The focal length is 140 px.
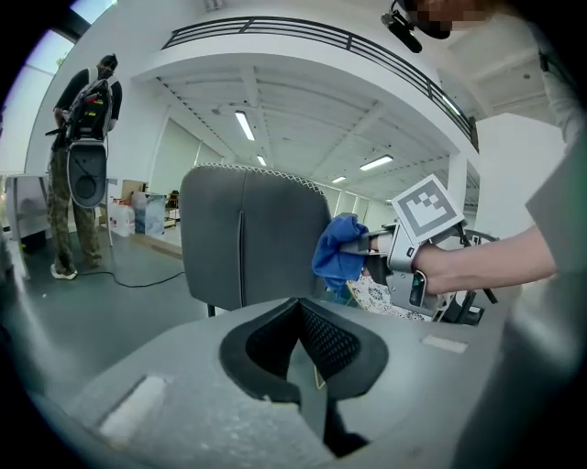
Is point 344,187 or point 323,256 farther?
point 344,187

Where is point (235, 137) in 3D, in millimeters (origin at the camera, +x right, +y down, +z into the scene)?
(-1930, -3050, 3769)

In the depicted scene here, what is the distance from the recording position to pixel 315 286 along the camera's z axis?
0.304 meters

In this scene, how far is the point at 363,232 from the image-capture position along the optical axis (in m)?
0.220

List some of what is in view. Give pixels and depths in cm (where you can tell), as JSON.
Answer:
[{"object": "cloth", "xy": [338, 255], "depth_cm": 25.5}, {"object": "backpack", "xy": [85, 155]}]

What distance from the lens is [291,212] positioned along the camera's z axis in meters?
0.235

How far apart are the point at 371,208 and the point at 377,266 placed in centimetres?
597.1

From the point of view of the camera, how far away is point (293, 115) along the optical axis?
2198mm

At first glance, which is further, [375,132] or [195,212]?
[375,132]

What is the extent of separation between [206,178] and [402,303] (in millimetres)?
367

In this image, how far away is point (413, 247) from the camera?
130 millimetres

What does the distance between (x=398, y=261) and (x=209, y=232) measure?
0.325m

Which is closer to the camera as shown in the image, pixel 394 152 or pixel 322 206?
pixel 322 206

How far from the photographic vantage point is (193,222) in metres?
0.254

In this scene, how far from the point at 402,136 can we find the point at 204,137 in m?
5.060

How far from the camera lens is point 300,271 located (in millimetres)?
282

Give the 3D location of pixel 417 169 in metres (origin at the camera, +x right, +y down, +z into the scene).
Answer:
(3.115, -1.611, 2.664)

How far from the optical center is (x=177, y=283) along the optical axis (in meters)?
0.861
